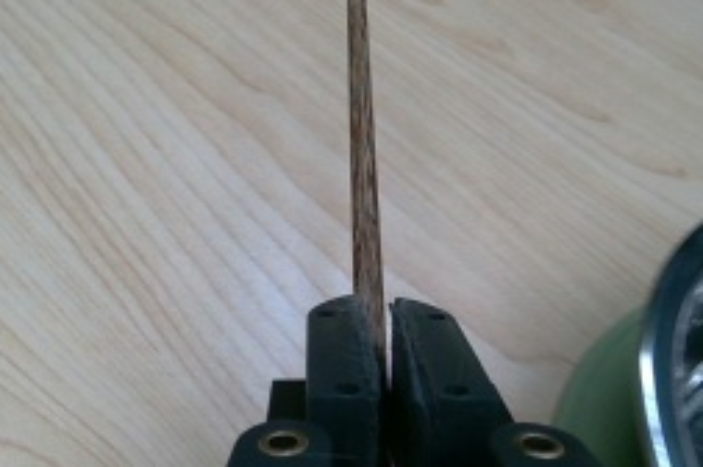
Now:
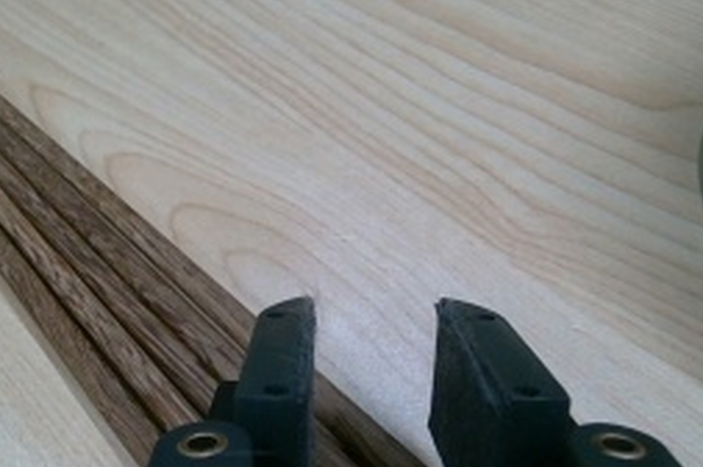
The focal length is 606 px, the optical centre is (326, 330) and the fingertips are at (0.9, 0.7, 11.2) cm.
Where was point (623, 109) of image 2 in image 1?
[488, 356]
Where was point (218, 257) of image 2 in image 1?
out of view
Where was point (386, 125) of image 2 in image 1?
[240, 351]
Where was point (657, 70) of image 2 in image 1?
[530, 307]
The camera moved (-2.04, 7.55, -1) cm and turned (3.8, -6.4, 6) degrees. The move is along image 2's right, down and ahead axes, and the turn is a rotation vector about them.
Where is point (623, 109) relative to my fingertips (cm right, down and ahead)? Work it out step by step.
Same point in image 1: (488, 356)
Lens distortion: small
Corrected for the turn = (488, 356) rotated by (-3.8, 6.4, -6) degrees = (568, 377)
Parallax in y = 377 - 109 = 268 px
Pixels from centre = 377 - 330 = 47 px
Depth = (focal length × move down - pixels from centre × move ahead) / parallax = (606 × 7.55 - 47 × (-1)) / 268 = (4575.3 - (-47)) / 268 = 4622.3 / 268 = 17.2 cm
Right of the camera ≈ 8.6 cm
Down from the camera ≈ -6.4 cm
From the fingertips = (right, down, depth) - fingertips = (8.6, -6.4, 17.2) - (0.9, 0.7, 11.2) = (7.7, -7.1, 6.0) cm
Between the fingers? no
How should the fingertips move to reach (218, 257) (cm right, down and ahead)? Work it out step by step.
Same point in image 1: out of view, so can't triangulate
Depth by eye ≈ 14.7 cm
Right of the camera = (x - centre x) × depth / focal length = (218 - 326) × 14.7 / 606 = -2.6 cm
Down from the camera = (y - centre y) × depth / focal length = (257 - 330) × 14.7 / 606 = -1.8 cm
From the fingertips = (right, down, depth) - fingertips = (-2.6, -1.8, 14.7) - (0.9, 0.7, 11.2) = (-3.5, -2.5, 3.5) cm
Between the fingers? no
